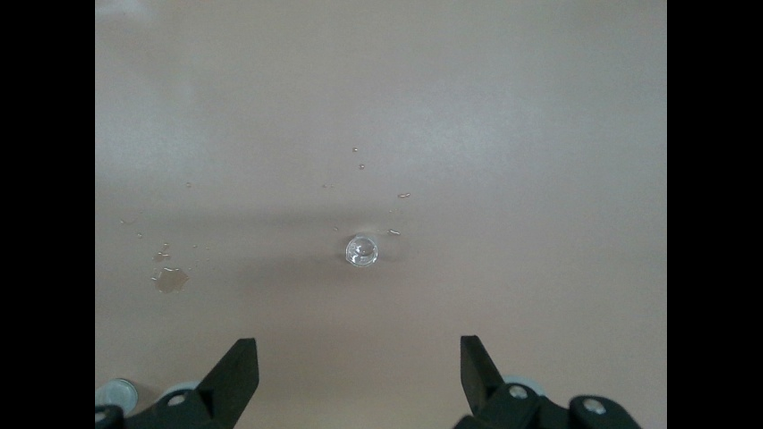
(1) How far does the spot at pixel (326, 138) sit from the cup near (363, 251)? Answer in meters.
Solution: 0.206 meters
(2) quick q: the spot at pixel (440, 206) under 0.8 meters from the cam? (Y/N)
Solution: Y
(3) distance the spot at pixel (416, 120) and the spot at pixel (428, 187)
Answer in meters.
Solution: 0.115 meters
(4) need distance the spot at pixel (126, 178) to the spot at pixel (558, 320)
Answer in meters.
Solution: 0.816 meters
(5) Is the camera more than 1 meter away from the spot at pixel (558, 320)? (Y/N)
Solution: N
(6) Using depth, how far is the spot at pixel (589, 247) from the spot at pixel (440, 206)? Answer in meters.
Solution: 0.273 meters
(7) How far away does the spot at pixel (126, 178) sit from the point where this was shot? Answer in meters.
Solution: 0.610 meters
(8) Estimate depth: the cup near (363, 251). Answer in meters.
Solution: 0.616 meters
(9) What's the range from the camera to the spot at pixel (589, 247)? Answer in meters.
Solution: 0.602 meters
